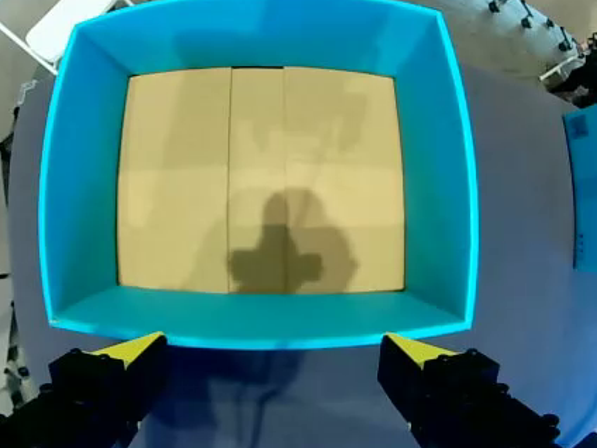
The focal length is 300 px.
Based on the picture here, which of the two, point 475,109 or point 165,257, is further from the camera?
point 475,109

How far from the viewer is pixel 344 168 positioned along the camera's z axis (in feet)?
1.13

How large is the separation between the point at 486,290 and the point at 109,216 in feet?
1.70

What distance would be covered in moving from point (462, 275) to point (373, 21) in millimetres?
251

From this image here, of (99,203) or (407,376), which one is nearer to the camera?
(407,376)

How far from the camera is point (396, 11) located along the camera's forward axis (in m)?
0.22

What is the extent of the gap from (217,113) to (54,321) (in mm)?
288

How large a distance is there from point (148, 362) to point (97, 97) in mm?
308

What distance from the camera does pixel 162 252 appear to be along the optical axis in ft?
1.07

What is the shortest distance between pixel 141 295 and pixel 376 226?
0.28m

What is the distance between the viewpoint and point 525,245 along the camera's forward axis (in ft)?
1.23

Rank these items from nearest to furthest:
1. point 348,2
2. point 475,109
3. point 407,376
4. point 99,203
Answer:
point 407,376, point 348,2, point 99,203, point 475,109

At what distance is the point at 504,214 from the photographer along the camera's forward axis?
371 mm

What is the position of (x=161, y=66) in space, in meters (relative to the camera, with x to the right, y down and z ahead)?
(-0.170, -0.200, 0.311)

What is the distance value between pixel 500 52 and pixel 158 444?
7.006ft

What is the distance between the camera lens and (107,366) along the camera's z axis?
6.3 cm

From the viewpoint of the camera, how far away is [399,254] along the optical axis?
13.67 inches

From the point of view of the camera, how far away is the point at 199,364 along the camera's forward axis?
333 mm

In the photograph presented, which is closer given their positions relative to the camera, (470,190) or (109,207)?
(470,190)

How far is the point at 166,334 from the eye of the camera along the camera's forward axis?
0.648 ft

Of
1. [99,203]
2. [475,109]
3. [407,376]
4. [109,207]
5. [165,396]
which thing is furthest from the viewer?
[475,109]

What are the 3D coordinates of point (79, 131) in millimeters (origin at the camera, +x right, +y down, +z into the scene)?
(-219, -95, 231)

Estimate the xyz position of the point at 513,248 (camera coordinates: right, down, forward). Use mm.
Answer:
(333, 37, 373)
